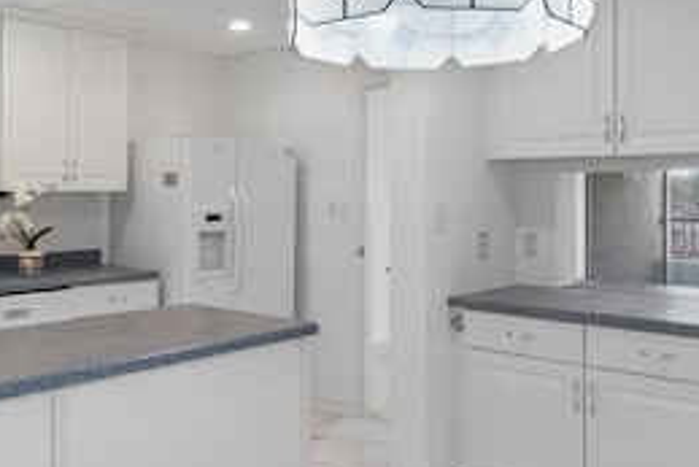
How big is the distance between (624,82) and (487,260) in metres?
0.99

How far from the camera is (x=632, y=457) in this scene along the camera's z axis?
9.60 ft

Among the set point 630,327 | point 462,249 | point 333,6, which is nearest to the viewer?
point 333,6

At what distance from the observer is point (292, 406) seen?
95.0 inches

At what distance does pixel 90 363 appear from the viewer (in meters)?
1.83

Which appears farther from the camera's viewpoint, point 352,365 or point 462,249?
point 352,365

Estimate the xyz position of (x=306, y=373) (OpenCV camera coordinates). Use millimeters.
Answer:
(-143, 440, 2460)

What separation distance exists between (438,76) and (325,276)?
1957 millimetres

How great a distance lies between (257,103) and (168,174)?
1.05 metres

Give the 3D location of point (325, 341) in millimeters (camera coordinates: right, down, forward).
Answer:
(-167, 675, 4917)

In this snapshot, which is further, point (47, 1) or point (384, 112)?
point (384, 112)

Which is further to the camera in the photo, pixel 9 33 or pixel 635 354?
pixel 9 33

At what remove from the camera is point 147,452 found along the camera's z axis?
6.50 feet

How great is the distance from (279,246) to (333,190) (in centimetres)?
49

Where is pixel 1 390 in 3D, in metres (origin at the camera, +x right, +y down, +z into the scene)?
(-0.75, 0.33, 1.64)

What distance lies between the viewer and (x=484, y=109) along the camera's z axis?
140 inches

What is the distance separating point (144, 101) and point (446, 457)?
2956 mm

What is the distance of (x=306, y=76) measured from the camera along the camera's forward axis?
16.0ft

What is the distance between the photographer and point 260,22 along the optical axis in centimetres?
419

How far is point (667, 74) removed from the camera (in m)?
3.09

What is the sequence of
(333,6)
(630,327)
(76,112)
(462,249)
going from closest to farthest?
(333,6) < (630,327) < (462,249) < (76,112)

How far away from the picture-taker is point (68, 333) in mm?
2163

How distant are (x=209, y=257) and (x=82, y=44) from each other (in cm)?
142
